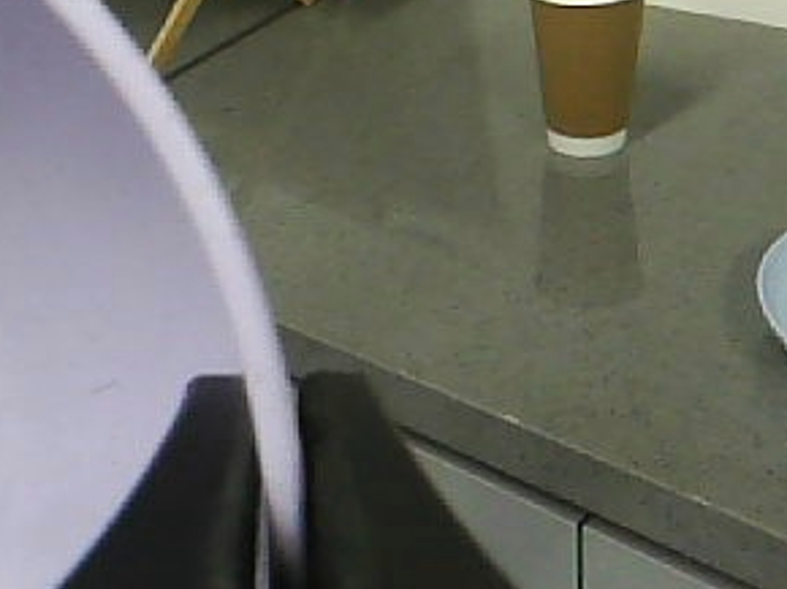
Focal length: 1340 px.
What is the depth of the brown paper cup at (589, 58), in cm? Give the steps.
True span ≈ 6.9 cm
Edge pixels: (538, 58), (636, 58)
Span in pixels = 636 − 538 = 98 px
Depth = focal length × true span / span in pixels = 1340 × 6.9 / 98 = 94.3 cm
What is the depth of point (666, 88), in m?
1.102
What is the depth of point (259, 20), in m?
1.334
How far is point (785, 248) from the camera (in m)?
0.820
